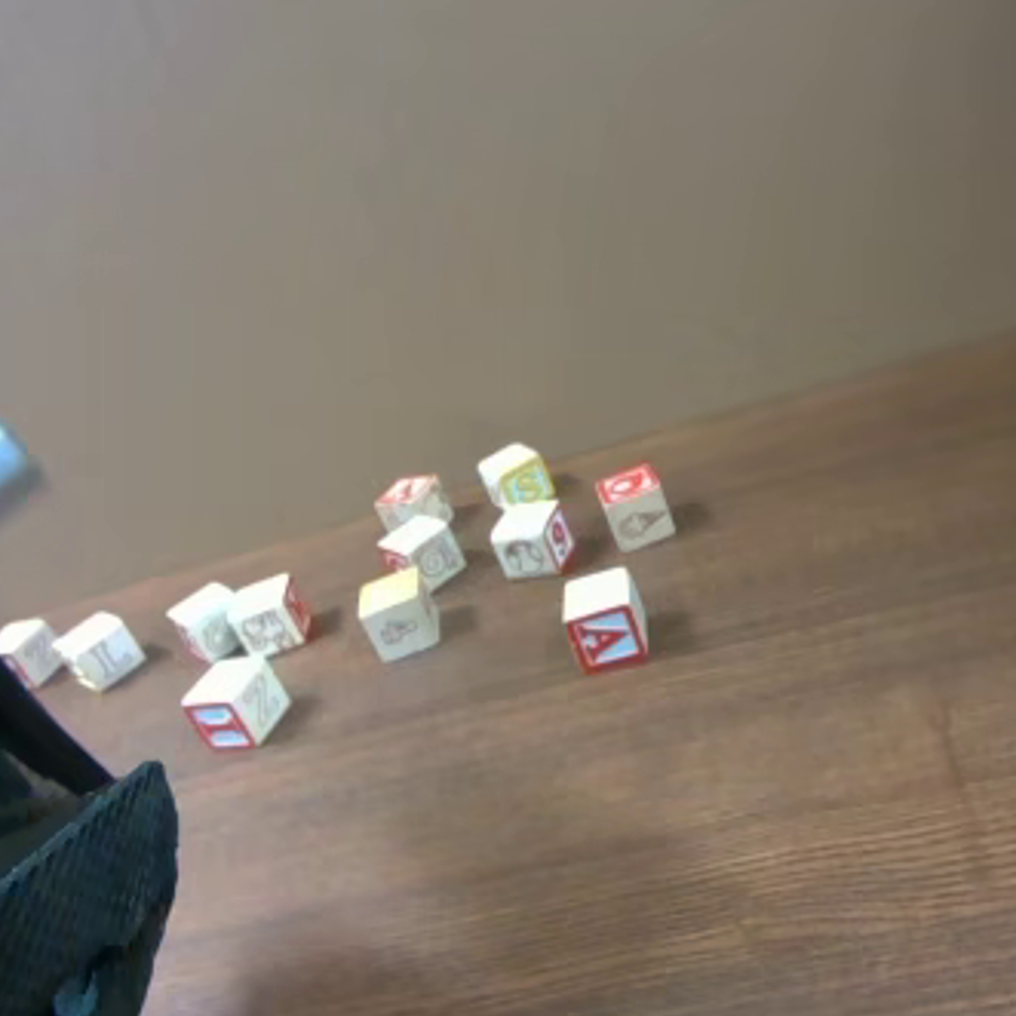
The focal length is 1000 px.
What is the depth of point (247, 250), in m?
0.58
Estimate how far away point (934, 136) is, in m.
0.56
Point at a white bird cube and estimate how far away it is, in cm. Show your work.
Pixel: (231, 707)
Edges: (202, 739), (272, 670)
Apparent size = √((272 − 202)² + (739 − 670)²) = 98 px
Actual size ≈ 4.3 cm
Distance = focal length × actual size / apparent size = 1000 × 4.3 / 98 = 43.9 cm
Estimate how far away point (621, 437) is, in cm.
64.0
